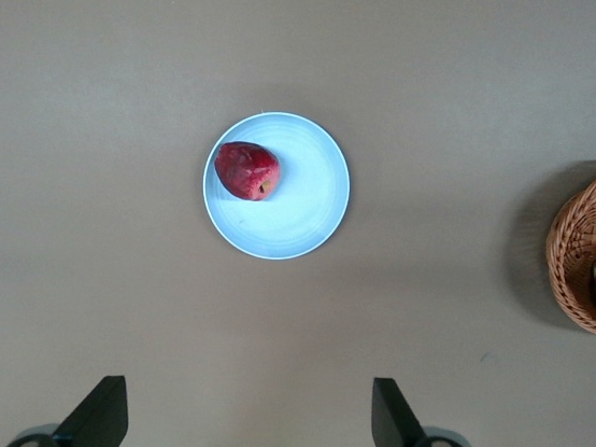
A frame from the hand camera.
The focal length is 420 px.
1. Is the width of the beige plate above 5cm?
I don't see the beige plate anywhere in the frame.
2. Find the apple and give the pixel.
[246, 170]
